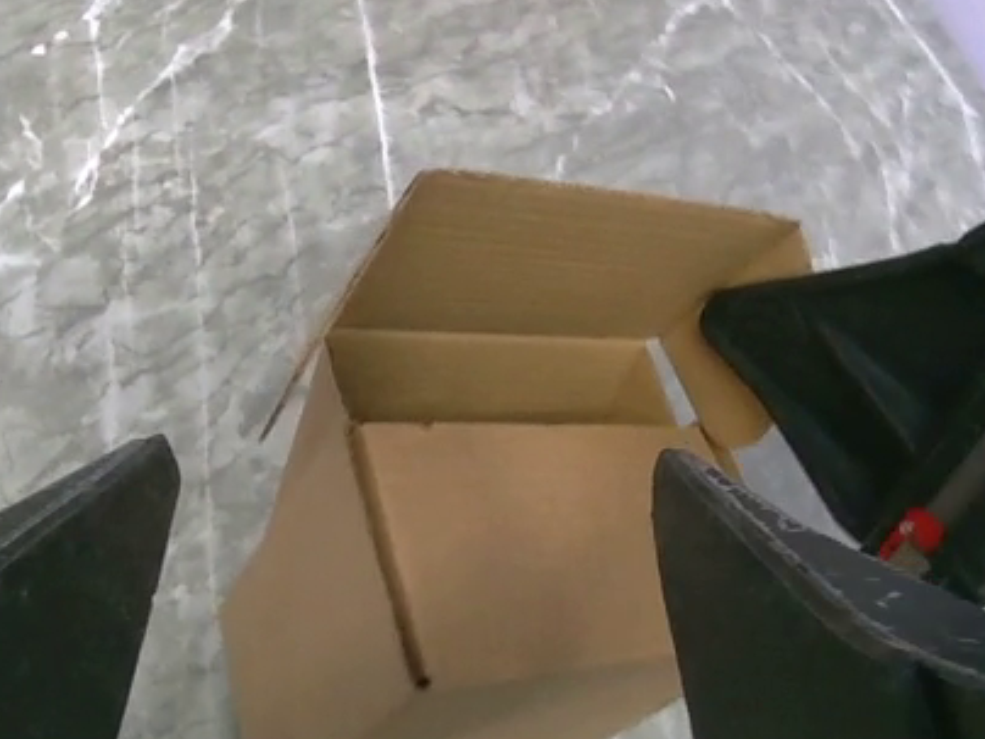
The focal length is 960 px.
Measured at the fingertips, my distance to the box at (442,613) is 2.2 in.
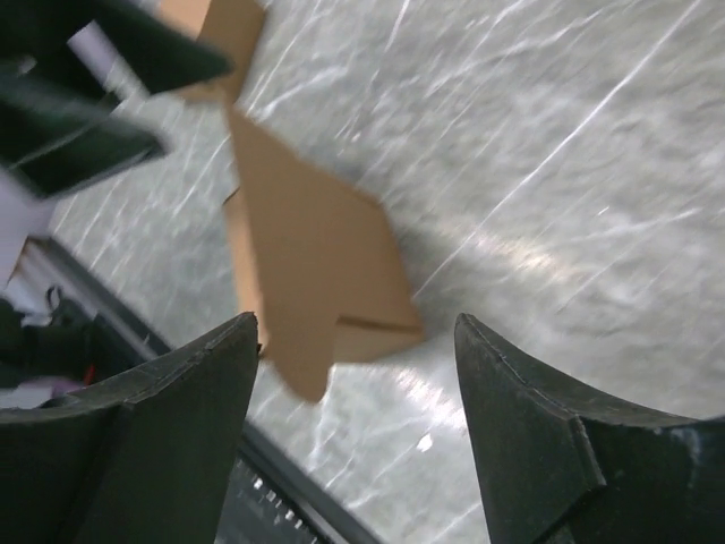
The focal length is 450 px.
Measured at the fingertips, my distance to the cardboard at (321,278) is 3.1 in.
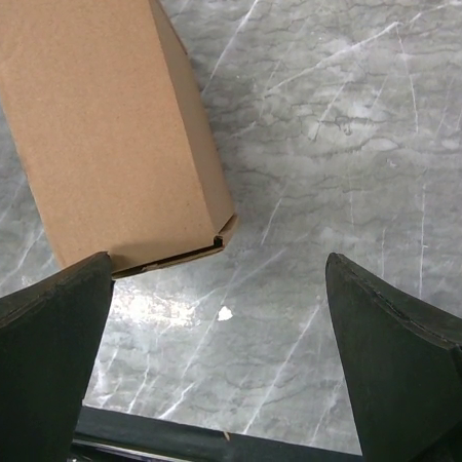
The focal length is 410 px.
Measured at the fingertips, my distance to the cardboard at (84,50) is 3.6 in.
